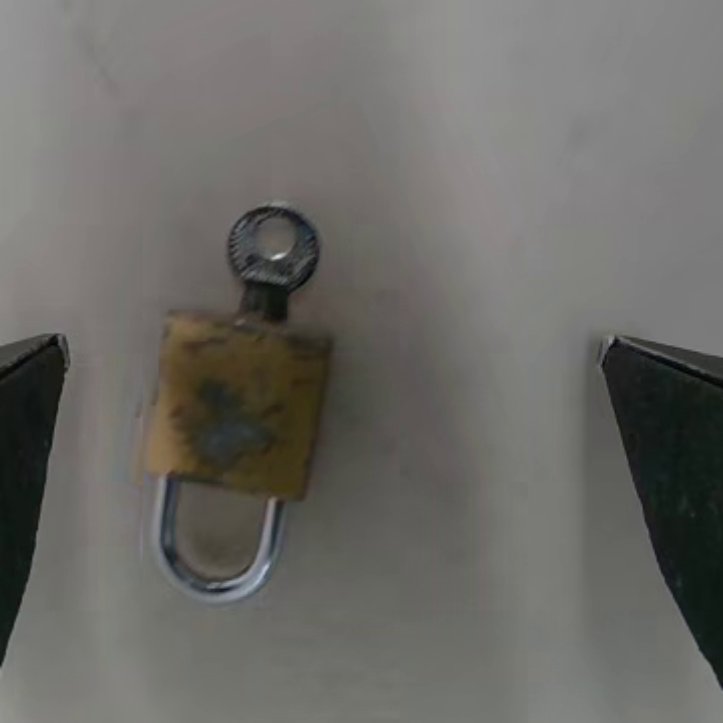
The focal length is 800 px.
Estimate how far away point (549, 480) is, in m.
0.106
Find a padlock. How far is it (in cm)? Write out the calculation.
Location: (233, 426)
Edge pixels: (202, 598), (272, 205)
Span in the image = sqrt((272 - 202)**2 + (598 - 205)**2) = 399 px
Physical span ~ 5.6 cm
Distance = focal length * physical span / span in the image = 800 * 5.6 / 399 = 11.2 cm
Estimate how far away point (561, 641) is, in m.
0.106
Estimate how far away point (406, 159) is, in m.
0.107
